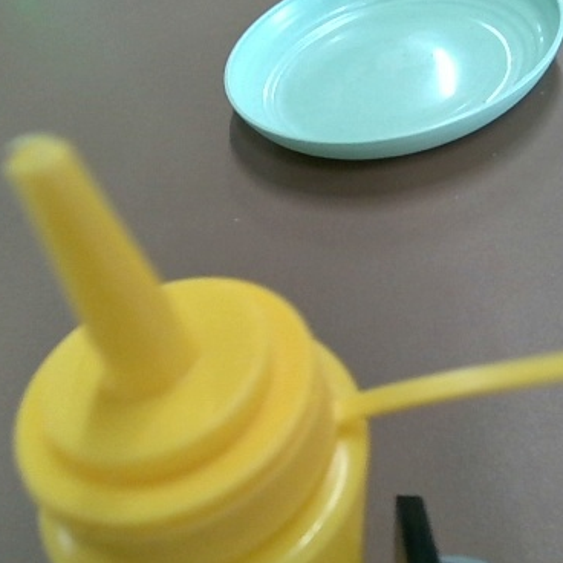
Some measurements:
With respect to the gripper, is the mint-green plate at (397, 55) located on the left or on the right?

right

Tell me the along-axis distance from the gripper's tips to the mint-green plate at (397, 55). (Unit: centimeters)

22.4 cm

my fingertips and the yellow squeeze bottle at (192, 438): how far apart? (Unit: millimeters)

105 mm

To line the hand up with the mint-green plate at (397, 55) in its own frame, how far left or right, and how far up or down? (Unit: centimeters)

4.1 cm to the right / 19.3 cm up

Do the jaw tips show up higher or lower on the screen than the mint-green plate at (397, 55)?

lower

